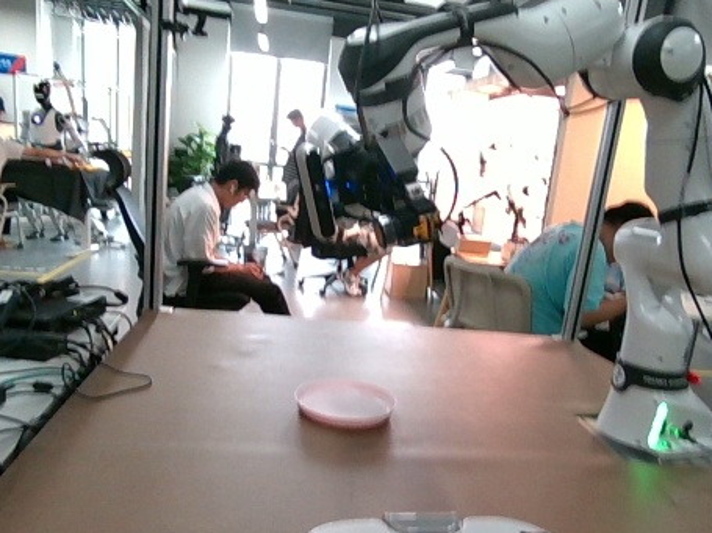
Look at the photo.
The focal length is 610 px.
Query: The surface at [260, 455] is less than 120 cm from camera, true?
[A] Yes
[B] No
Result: [A] Yes
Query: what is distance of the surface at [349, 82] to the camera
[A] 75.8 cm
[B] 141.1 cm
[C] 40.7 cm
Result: [A] 75.8 cm
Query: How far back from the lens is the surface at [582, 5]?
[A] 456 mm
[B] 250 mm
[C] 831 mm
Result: [C] 831 mm
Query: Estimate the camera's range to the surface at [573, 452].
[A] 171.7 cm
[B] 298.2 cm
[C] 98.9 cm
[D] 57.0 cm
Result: [C] 98.9 cm
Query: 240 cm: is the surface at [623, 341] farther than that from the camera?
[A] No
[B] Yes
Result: [A] No
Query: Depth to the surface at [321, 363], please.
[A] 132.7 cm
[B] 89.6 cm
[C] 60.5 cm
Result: [A] 132.7 cm
